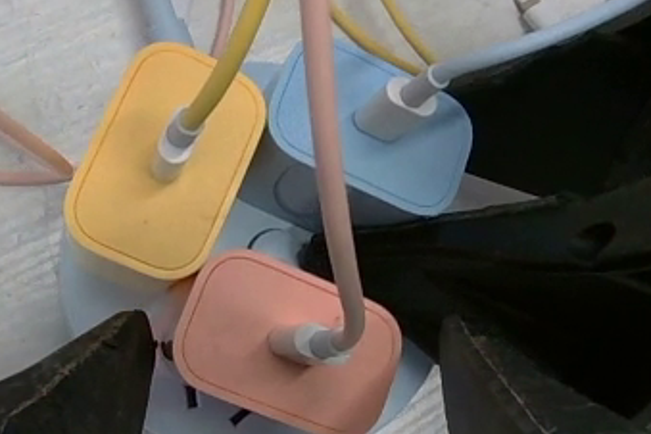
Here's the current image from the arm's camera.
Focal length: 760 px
> How distant is the pink plug at (285, 342) from the gripper fingertips?
1.5 cm.
